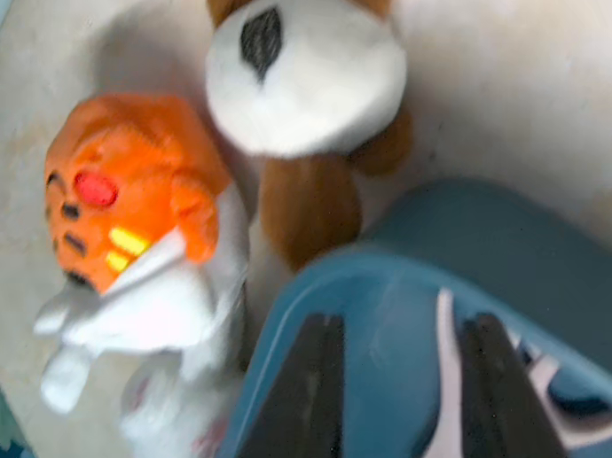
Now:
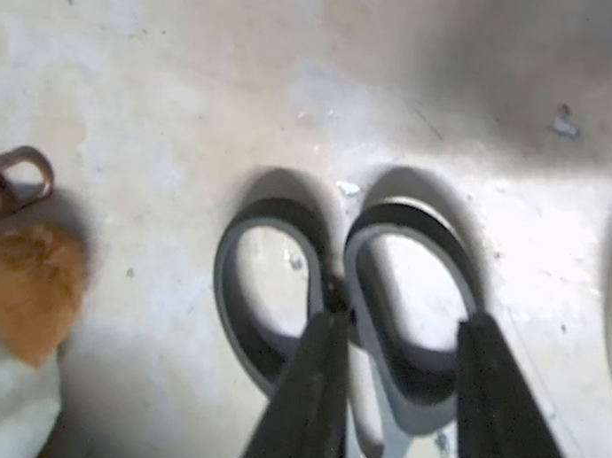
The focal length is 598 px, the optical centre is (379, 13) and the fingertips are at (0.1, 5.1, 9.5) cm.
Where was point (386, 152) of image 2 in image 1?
out of view
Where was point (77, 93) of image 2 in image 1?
out of view
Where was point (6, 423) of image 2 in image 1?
[376, 46]
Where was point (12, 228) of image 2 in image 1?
out of view
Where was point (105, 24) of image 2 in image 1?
out of view
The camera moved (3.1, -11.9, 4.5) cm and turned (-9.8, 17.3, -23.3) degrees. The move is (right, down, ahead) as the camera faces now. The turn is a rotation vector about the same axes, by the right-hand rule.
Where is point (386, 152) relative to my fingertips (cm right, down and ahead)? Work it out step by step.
Match in image 1: out of view, so can't triangulate
Depth ≈ 12.1 cm
Right of the camera ≈ 0.1 cm
Down from the camera ≈ 2.6 cm
From the fingertips = (right, down, depth) − fingertips = (0.1, 2.6, 12.1) − (0.1, 5.1, 9.5) = (0.0, -2.5, 2.6) cm
Would the fingertips close on that exact spot? no
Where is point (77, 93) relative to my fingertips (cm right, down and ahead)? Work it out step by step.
Match in image 1: out of view, so can't triangulate
Depth ≈ 13.3 cm
Right of the camera = (x − centre x) × depth ÷ focal length = (77 − 379) × 13.3 ÷ 598 = -6.7 cm
Down from the camera = (y − centre y) × depth ÷ focal length = (93 − 13) × 13.3 ÷ 598 = 1.8 cm
From the fingertips = (right, down, depth) − fingertips = (-6.7, 1.8, 13.3) − (0.1, 5.1, 9.5) = (-6.8, -3.3, 3.8) cm
Would the fingertips close on that exact spot? no
